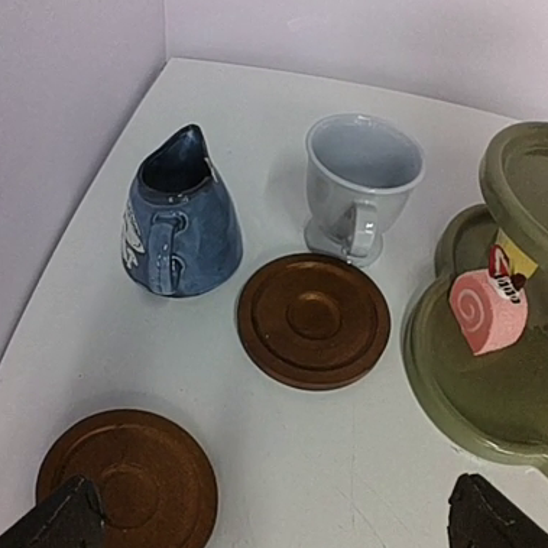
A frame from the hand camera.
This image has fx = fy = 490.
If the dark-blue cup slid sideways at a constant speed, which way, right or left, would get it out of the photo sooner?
left
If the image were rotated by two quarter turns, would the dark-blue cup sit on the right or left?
right
